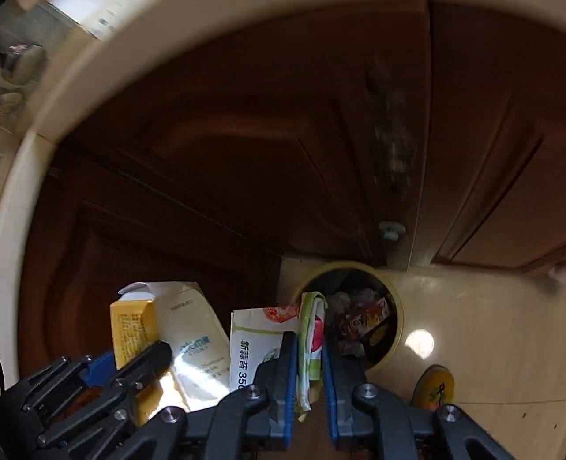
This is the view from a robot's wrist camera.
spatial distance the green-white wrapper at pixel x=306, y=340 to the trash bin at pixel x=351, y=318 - 0.581 metres
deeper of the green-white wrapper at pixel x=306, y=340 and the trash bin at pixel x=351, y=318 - The trash bin
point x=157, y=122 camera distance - 0.195 metres
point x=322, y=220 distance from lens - 0.391 metres
